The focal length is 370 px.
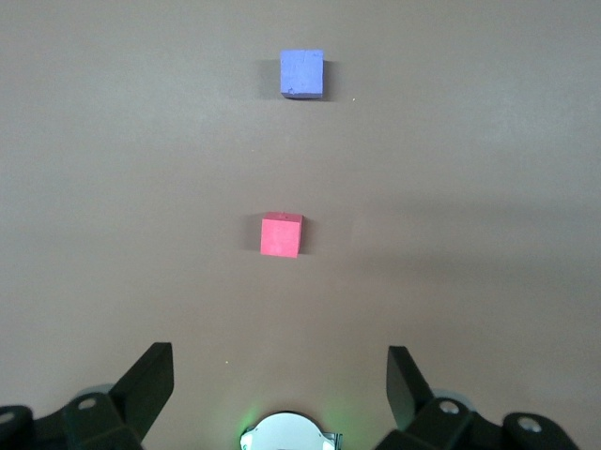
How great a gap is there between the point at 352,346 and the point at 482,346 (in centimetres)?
23.9

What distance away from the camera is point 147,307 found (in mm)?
681

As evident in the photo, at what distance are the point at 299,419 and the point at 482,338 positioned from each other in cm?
38.2

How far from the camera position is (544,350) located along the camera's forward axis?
0.664 meters

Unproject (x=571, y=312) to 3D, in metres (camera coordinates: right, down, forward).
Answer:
(0.479, 0.150, 0.645)

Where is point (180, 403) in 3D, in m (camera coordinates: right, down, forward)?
(-0.247, 0.352, 0.727)

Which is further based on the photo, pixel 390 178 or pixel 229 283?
pixel 229 283

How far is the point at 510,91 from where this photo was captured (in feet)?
1.858

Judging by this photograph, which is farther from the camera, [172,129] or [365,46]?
[172,129]

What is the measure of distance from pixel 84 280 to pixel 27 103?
1.048 ft

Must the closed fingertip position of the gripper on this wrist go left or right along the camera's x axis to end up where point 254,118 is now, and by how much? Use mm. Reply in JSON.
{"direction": "left", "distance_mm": 69}

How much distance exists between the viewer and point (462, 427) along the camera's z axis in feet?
0.318

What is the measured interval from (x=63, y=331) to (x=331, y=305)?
1.712ft

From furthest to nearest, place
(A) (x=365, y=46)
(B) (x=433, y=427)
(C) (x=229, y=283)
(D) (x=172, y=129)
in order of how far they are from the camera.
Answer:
(C) (x=229, y=283) > (D) (x=172, y=129) > (A) (x=365, y=46) > (B) (x=433, y=427)

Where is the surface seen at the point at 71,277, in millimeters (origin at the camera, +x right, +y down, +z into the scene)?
(-433, 92, 674)

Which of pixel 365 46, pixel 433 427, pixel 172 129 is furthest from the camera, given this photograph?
pixel 172 129

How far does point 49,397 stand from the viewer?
739mm

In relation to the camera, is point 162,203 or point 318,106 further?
point 162,203

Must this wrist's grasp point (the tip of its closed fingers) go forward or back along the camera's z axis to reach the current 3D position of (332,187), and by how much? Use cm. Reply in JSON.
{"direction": "forward", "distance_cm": 45.0}

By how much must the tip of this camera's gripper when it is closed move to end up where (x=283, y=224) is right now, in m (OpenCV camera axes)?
(-0.022, -0.069, 0.410)

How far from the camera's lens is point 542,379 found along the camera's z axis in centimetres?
67.7

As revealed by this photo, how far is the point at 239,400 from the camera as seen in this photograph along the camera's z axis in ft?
2.357

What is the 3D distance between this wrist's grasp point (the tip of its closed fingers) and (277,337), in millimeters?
539

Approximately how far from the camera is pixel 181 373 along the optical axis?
2.332 ft

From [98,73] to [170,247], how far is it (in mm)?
309

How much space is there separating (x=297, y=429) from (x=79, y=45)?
0.779 metres

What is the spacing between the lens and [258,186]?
0.619 meters
